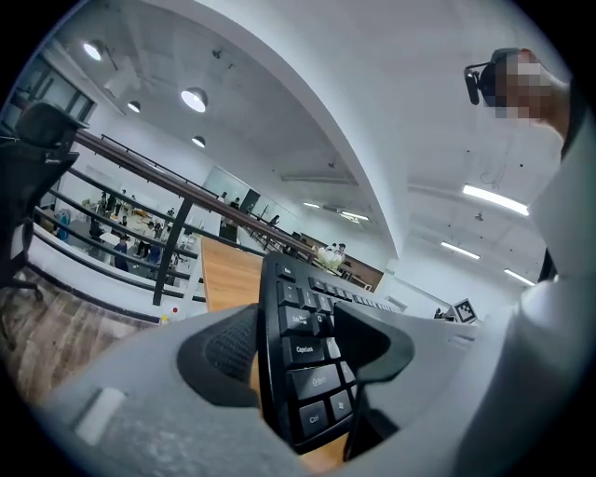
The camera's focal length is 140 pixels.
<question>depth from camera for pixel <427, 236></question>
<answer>Approximately 403 cm.</answer>
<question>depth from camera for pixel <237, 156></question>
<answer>Approximately 487 cm.</answer>
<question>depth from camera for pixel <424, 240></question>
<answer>Approximately 425 cm.</answer>
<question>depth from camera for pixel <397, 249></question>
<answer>Approximately 386 cm.</answer>
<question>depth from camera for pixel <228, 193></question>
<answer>Approximately 557 cm.</answer>
